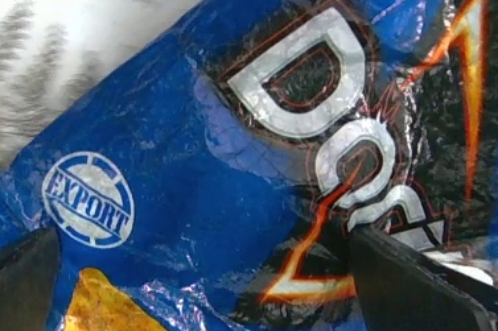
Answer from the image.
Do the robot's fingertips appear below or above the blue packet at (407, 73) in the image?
below

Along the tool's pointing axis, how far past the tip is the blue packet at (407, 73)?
14 millimeters

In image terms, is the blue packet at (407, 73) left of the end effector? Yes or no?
no

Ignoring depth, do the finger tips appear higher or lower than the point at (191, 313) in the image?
higher

